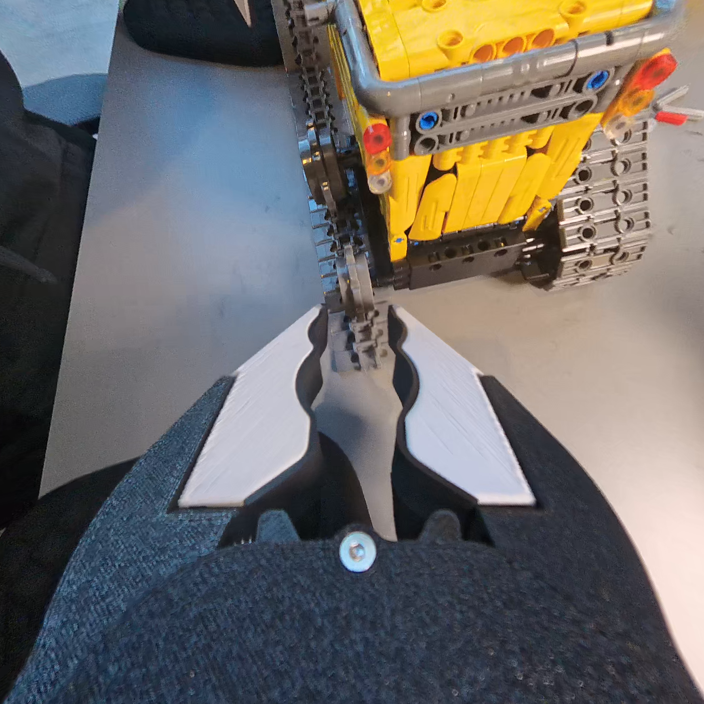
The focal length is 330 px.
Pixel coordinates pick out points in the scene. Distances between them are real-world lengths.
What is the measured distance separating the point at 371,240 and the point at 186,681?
0.503ft

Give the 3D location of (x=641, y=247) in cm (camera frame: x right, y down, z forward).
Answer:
(13.1, -4.7, 14.1)

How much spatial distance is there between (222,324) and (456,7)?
176 millimetres

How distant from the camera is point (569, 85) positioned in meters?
0.09

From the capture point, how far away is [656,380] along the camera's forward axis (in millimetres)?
158

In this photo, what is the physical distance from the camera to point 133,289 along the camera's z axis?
0.710 feet

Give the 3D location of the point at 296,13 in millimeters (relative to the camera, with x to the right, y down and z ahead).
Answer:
(-32, -194, 181)

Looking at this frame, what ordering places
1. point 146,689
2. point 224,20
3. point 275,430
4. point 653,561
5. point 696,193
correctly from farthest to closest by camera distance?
point 224,20 → point 696,193 → point 653,561 → point 275,430 → point 146,689

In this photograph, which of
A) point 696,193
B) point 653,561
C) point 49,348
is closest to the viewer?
point 653,561

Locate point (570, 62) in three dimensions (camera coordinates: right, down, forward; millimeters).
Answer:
(56, -74, 79)

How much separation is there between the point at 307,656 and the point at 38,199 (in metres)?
0.32

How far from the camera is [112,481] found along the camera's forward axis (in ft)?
0.55

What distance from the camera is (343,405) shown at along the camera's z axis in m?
0.18

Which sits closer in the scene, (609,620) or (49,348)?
(609,620)

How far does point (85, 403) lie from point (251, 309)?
4.37 inches

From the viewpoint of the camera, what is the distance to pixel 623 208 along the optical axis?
0.444 feet

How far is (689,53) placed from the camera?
0.21m

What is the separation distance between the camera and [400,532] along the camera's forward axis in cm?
15.7

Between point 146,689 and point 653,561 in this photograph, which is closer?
point 146,689

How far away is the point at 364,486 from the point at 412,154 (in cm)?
14.5

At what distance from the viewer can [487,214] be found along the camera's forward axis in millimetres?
134

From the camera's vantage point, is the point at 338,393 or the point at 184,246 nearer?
the point at 338,393

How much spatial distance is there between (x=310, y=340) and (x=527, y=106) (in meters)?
0.10
